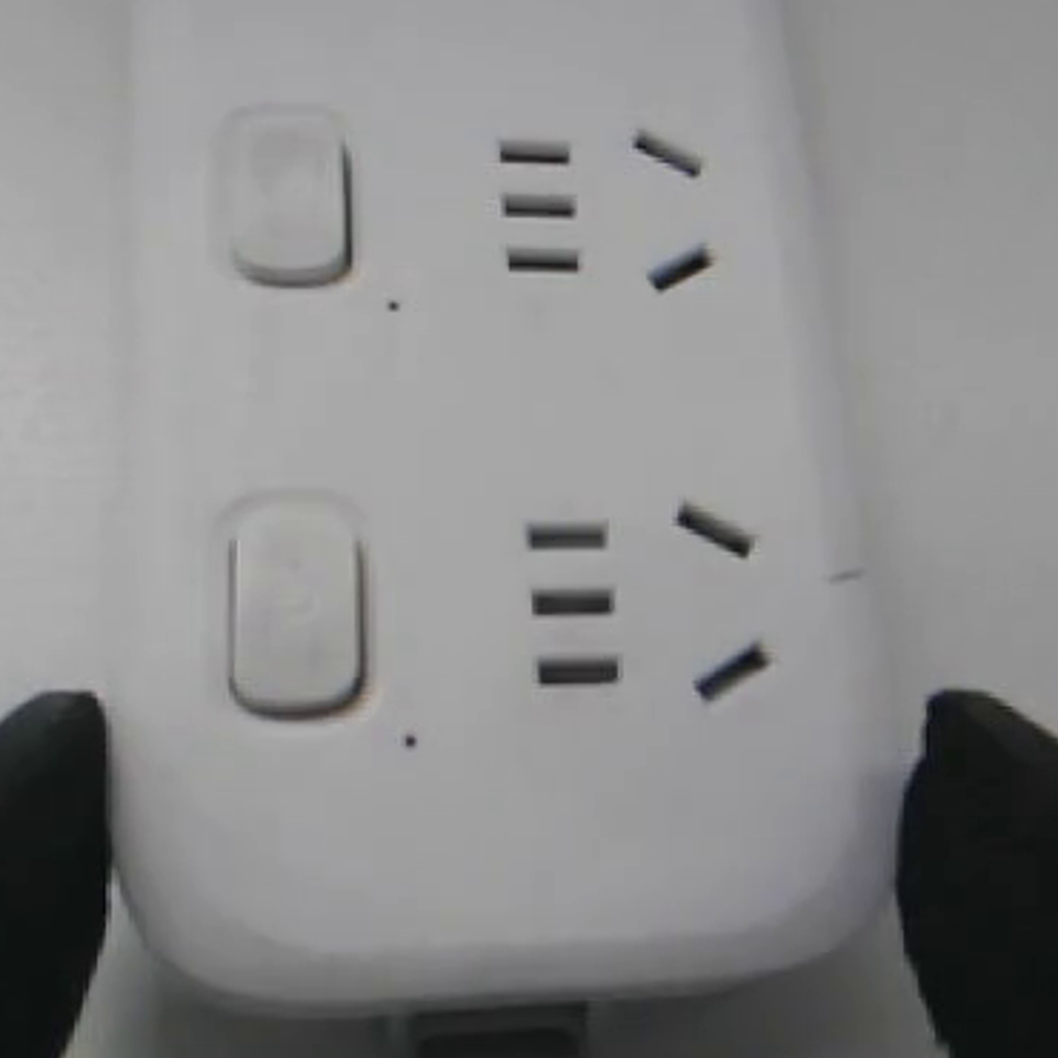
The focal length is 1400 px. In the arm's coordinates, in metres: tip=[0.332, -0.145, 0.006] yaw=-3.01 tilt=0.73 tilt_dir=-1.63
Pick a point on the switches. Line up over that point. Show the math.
Switches: at (298, 607)
Where the gripper would land: (523, 852)
Error right in the image ≈ -0.019 m
Error up in the image ≈ 0.021 m
Image right, in the arm's axes = (cos(yaw), sin(yaw)) = (cos(-3.01), sin(-3.01)) = (-0.991, -0.131)
Image up, in the arm's axes = (-sin(yaw), cos(yaw)) = (0.131, -0.991)
Move = error right · image right + error up · image up = -0.019 · (-0.991, -0.131) + 0.021 · (0.131, -0.991) = (0.022, -0.018) m
New position = tip + move = (0.332, -0.145) + (0.022, -0.018) = (0.354, -0.163) m
Distance to move = √(0.022² + (-0.018)²) = 0.028 m
Lined up before the move (within 0.02 m)? 0.028 ≥ 0.02, so no
